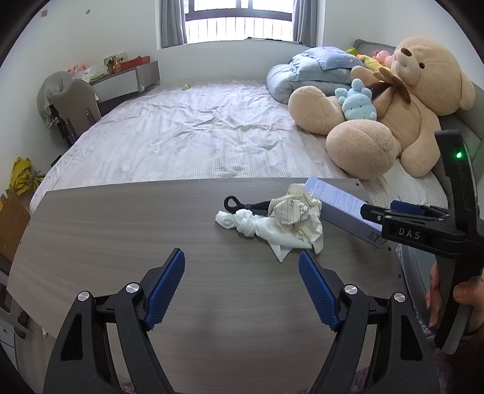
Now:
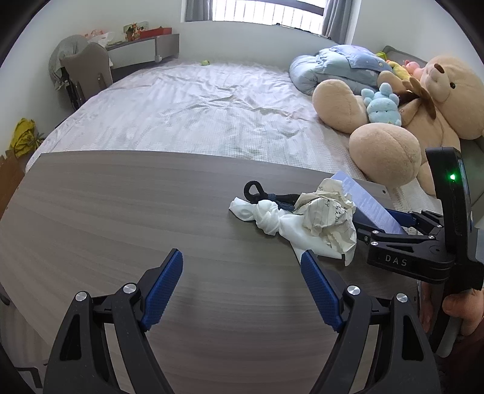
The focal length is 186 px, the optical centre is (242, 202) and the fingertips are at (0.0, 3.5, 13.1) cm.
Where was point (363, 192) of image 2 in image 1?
[334, 189]
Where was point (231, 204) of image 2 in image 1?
[216, 216]
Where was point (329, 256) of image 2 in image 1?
[301, 247]
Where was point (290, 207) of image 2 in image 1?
[264, 212]
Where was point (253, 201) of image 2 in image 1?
[232, 212]
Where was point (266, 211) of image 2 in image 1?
[242, 218]
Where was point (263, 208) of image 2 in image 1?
[239, 216]
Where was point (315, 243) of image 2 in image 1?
[287, 238]
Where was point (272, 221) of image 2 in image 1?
[247, 225]
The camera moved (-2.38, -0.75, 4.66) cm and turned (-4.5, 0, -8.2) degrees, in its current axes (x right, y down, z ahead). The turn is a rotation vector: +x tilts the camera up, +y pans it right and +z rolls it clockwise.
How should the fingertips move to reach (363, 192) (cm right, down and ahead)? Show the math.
Match in image 1: (334, 189)
Lens distortion: too large to triangulate
Estimated depth ≈ 20.4 cm
Right of the camera ≈ 15.8 cm
Down from the camera ≈ -1.4 cm
Offset = (right, down, depth) - fingertips = (15.8, -1.4, 20.4) - (0.0, 3.5, 13.1) = (15.8, -4.9, 7.3) cm
Between the fingers? no
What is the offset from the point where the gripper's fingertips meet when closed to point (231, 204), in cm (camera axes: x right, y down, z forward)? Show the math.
Match in image 1: (216, 216)
Lens distortion: small
With the camera's turn undone = (216, 216) rotated by (4.5, 0, 8.2) degrees = (215, 198)
Parallax in x = 215 - 231 = -16 px
Pixels from centre = 215 - 242 = -27 px
Depth = (focal length · move right - pixels from centre · move ahead) / parallax = (186 · (-2.38) - (-27) · 4.66) / (-16) = (-442.68 - (-125.82)) / (-16) = -316.86 / (-16) = 19.8 cm
Right of the camera = (x - centre x) · depth / focal length = (231 - 242) · 19.8 / 186 = -1.2 cm
Down from the camera = (y - centre y) · depth / focal length = (204 - 202) · 19.8 / 186 = 0.2 cm
Offset = (right, down, depth) - fingertips = (-1.2, 0.2, 19.8) - (0.0, 3.5, 13.1) = (-1.2, -3.3, 6.7) cm
Between the fingers? no
